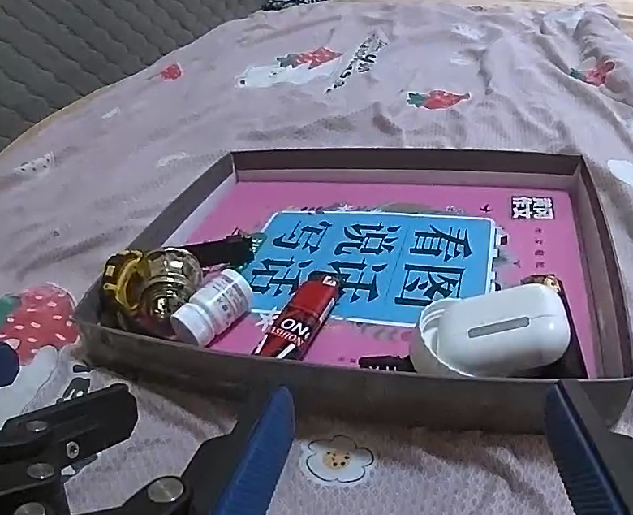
1. Would the spot at pixel (388, 349) be farther from the viewpoint than the spot at pixel (234, 440)?
yep
2. What is the distance between the camera and the spot at pixel (377, 175) (meters)? Tell me briefly.
That's 0.407 m.
3. What's the depth to the spot at pixel (275, 365) (meters)? Tell me briefly.
Close to 0.224 m.
